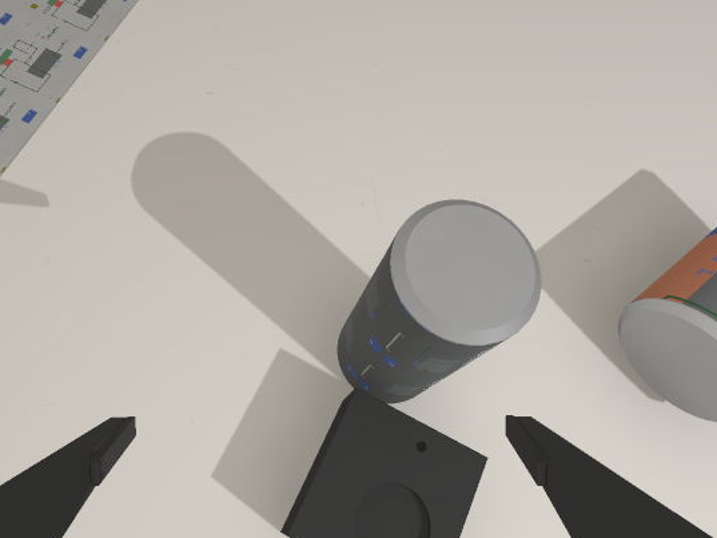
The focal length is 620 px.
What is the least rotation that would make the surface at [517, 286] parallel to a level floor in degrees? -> Around 0 deg
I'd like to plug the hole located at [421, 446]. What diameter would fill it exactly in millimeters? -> Around 5mm
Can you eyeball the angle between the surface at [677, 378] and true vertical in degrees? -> Around 0 deg
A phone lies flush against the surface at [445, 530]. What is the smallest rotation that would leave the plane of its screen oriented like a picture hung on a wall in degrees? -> Around 90 deg
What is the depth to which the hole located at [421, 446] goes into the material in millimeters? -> Around 4mm
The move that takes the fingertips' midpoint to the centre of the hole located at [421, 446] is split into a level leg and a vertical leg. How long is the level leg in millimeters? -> Around 62mm
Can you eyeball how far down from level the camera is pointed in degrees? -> Around 67 deg
